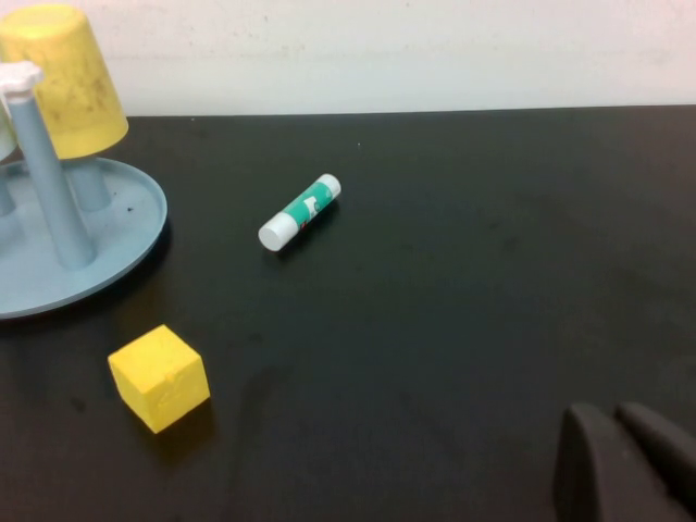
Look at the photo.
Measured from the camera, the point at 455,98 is 0.627m away.
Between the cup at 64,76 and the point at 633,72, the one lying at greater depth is the point at 633,72.
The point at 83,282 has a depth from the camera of 0.425m.
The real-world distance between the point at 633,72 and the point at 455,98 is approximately 0.167m.
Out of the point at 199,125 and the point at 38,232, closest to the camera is the point at 38,232.
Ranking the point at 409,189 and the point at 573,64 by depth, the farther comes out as the point at 573,64.
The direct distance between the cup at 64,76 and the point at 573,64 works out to 0.441m.
